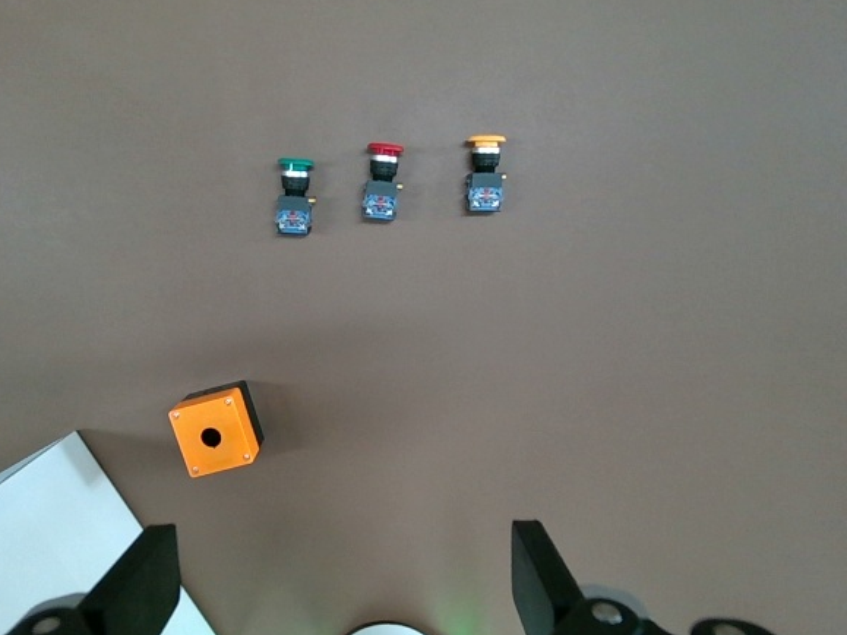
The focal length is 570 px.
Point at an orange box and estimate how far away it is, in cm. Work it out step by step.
Position in the image: (218, 432)
Endpoints: (179, 441), (256, 417)
Apparent span = √((256 − 179)² + (441 − 417)²) = 81 px
True span ≈ 8.3 cm
Distance = focal length × true span / apparent span = 570 × 8.3 / 81 = 58.4 cm
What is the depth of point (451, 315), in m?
0.638
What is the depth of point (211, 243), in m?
0.623
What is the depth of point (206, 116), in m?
0.598
